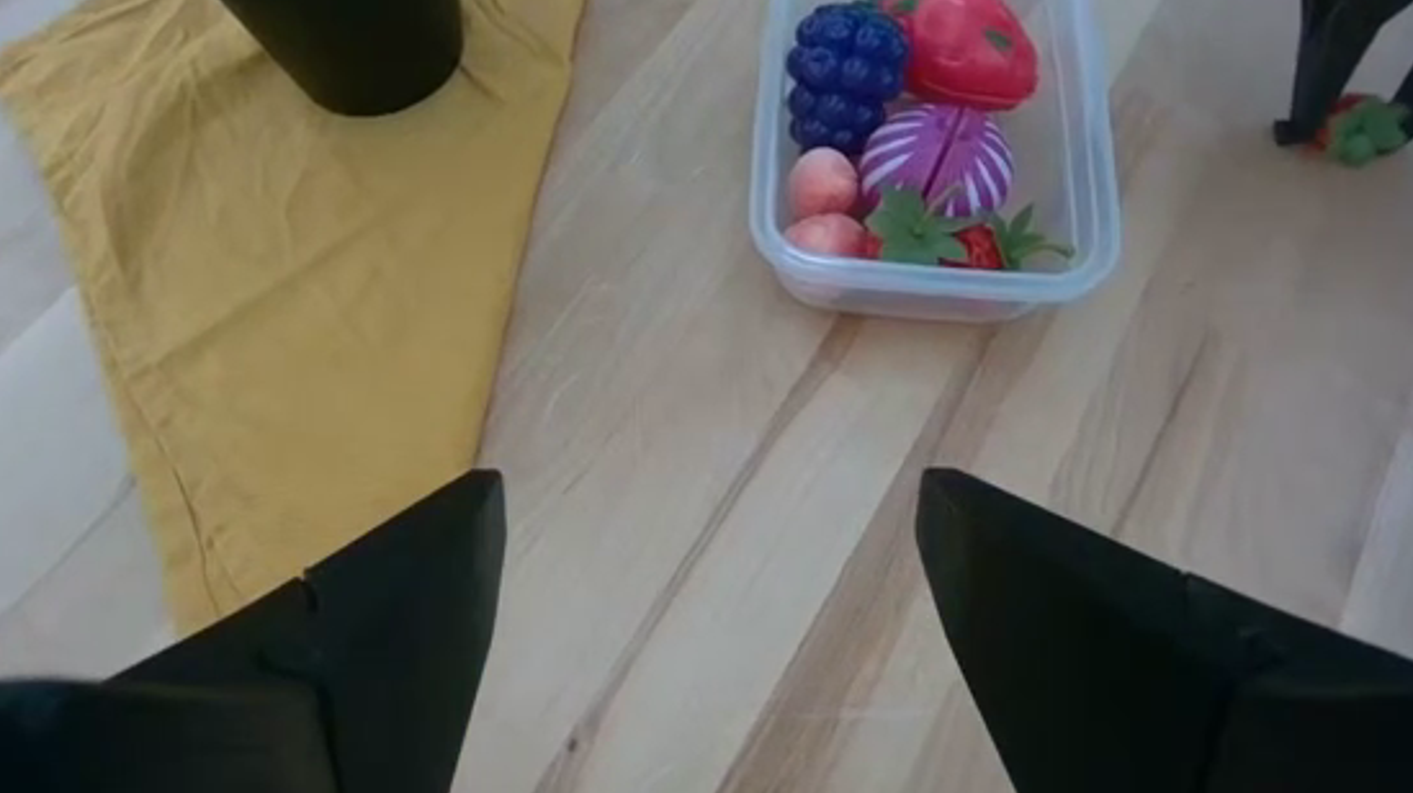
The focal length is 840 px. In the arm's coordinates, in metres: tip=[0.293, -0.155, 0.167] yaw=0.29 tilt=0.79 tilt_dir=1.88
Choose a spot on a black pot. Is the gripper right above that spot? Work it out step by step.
Black pot: pixel (346, 3)
Where the gripper would land: (687, 659)
Error right in the image ≈ -0.125 m
Error up in the image ≈ 0.228 m
Image right, in the arm's axes = (cos(yaw), sin(yaw)) = (cos(0.29), sin(0.29)) = (0.958, 0.286)
Image up, in the arm's axes = (-sin(yaw), cos(yaw)) = (-0.286, 0.958)
Move = error right × image right + error up × image up = -0.125 × (0.958, 0.286) + 0.228 × (-0.286, 0.958) = (-0.185, 0.183) m
Goal = tip + move = (0.293, -0.155) + (-0.185, 0.183) = (0.108, 0.028) m
Length of the move = √((-0.185)² + 0.183²) = 0.260 m
Lined up (within 0.02 m)? 0.260 ≥ 0.02, so no
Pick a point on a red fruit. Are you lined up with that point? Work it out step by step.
Red fruit: pixel (971, 68)
Where the gripper would land: (687, 659)
Error right in the image ≈ 0.113 m
Error up in the image ≈ 0.212 m
Image right, in the arm's axes = (cos(yaw), sin(yaw)) = (cos(0.29), sin(0.29)) = (0.958, 0.286)
Image up, in the arm's axes = (-sin(yaw), cos(yaw)) = (-0.286, 0.958)
Move = error right × image right + error up × image up = 0.113 × (0.958, 0.286) + 0.212 × (-0.286, 0.958) = (0.048, 0.235) m
Goal = tip + move = (0.293, -0.155) + (0.048, 0.235) = (0.341, 0.080) m
Length of the move = √(0.048² + 0.235²) = 0.240 m
Lined up (within 0.02 m)? 0.240 ≥ 0.02, so no
